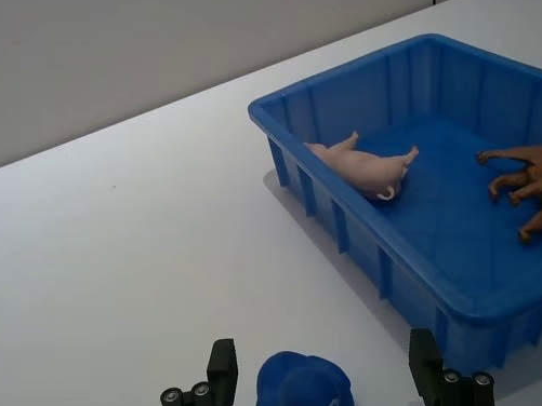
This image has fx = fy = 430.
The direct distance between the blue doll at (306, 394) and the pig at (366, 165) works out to 172 mm.
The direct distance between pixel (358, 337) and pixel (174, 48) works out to 417 mm.
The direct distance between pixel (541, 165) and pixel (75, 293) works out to 335 mm.
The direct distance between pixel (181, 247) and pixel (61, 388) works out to 119 mm.
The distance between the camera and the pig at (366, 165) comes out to 300 mm.
